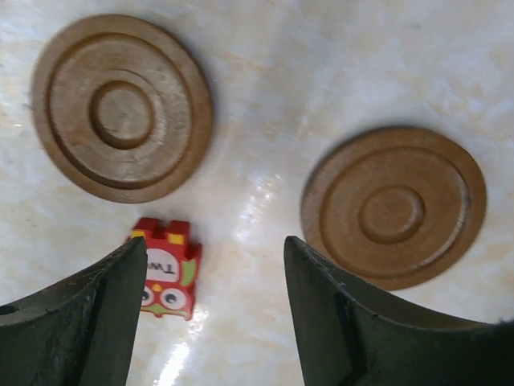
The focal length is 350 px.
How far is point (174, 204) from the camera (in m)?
0.235
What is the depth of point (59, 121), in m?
0.210
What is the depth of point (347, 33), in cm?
18.8
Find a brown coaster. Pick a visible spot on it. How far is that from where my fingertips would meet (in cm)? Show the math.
Where the fingertips would meet: at (215, 243), depth ≈ 14.9 cm
Brown coaster: at (395, 200), depth ≈ 21.3 cm
Ahead = object depth − fingertip depth = 21.3 − 14.9 = 6.4 cm
Right of the fingertips ≈ 11.0 cm
Down from the fingertips ≈ -1.7 cm
Total distance = √(ahead² + right² + down²) = √(6.4² + 11.0² + (-1.7)²) = 12.8 cm
